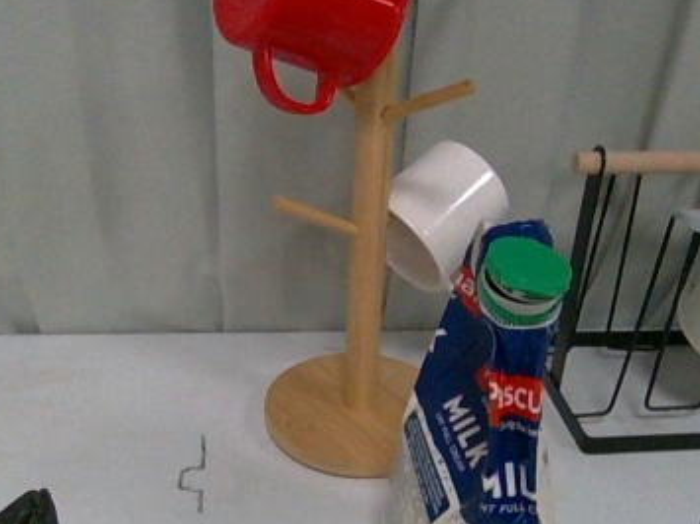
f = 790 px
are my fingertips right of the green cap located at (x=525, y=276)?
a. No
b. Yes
a. No
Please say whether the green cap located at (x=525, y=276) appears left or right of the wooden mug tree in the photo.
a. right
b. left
a. right
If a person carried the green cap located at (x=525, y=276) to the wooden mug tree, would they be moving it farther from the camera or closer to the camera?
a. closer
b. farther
b. farther
